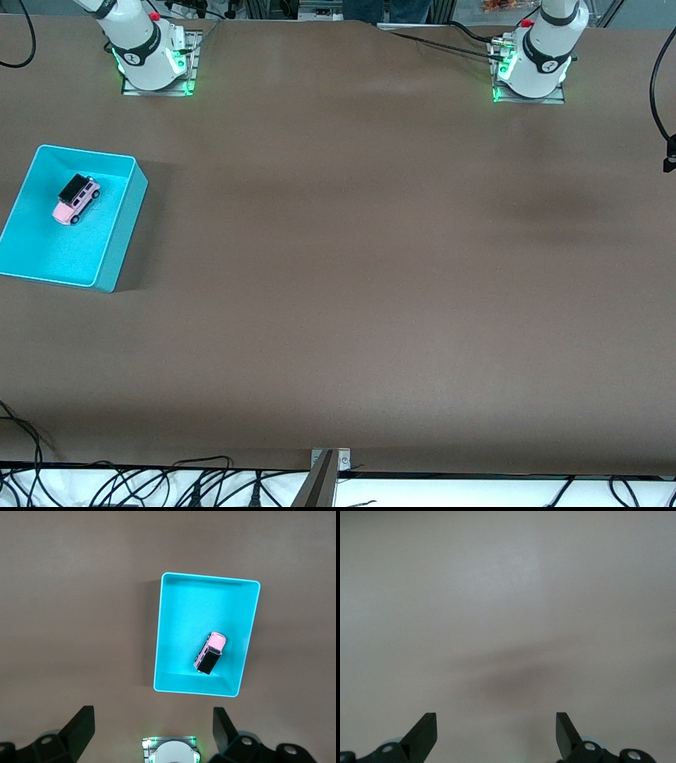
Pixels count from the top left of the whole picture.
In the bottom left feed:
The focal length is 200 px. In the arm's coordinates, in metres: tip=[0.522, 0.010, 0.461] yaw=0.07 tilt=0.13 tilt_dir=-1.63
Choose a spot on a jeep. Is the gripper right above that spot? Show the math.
Jeep: at (211, 652)
Where the gripper would land: (166, 619)
Gap right in the image ~ 0.128 m
Gap up in the image ~ -0.087 m
Image right, in the arm's axes = (cos(yaw), sin(yaw)) = (cos(0.07), sin(0.07)) = (0.998, 0.070)
Image up, in the arm's axes = (-sin(yaw), cos(yaw)) = (-0.070, 0.998)
Move = gap right * image right + gap up * image up = 0.128 * (0.998, 0.070) + (-0.087) * (-0.070, 0.998) = (0.134, -0.078) m
Goal = tip + move = (0.522, 0.010) + (0.134, -0.078) = (0.656, -0.068) m
Length of the move = sqrt(0.134**2 + (-0.078)**2) = 0.155 m
Lined up (within 0.02 m)? 0.155 >= 0.02, so no
